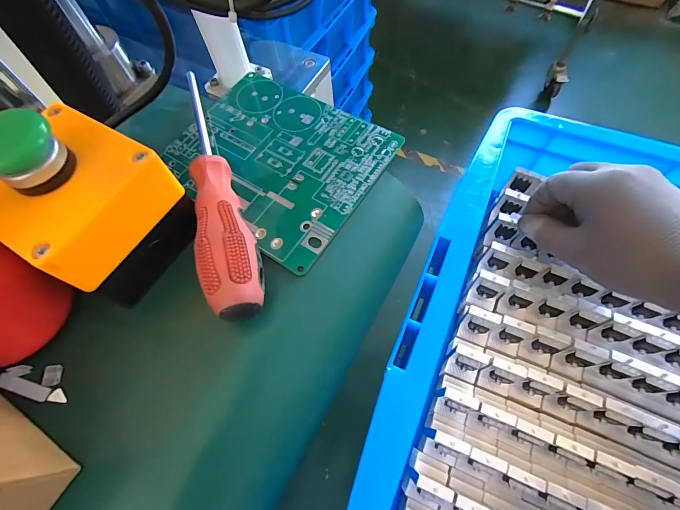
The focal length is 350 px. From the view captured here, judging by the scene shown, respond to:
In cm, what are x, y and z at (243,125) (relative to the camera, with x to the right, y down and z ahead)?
(-7.1, -9.5, 25.7)

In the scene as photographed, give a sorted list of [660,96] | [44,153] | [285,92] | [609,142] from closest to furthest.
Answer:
[44,153] → [285,92] → [609,142] → [660,96]

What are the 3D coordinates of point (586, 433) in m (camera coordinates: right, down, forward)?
(0.192, 0.139, 0.272)

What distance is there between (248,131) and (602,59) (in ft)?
6.909

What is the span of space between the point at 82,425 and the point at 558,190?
1.115 feet

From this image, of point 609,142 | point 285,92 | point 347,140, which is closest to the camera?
point 347,140

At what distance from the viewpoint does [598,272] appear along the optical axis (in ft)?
0.814

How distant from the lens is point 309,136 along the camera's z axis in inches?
9.74

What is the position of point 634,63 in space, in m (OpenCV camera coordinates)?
(1.377, -0.899, 1.633)

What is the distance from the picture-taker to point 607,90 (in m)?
1.622

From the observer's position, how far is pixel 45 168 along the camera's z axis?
153mm

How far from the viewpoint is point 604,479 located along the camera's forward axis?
10.30 inches

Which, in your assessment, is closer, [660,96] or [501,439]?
[501,439]

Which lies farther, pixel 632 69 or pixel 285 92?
pixel 632 69

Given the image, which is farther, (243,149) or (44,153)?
(243,149)

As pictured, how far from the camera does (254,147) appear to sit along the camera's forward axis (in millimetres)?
246

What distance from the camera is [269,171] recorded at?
0.236 meters

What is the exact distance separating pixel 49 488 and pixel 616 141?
44.9 cm

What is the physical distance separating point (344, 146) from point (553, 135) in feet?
0.707

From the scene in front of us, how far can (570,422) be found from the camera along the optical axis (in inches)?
10.85

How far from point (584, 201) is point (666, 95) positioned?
6.418 feet

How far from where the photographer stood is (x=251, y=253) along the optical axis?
0.181 metres

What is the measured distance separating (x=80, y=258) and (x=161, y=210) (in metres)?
0.043
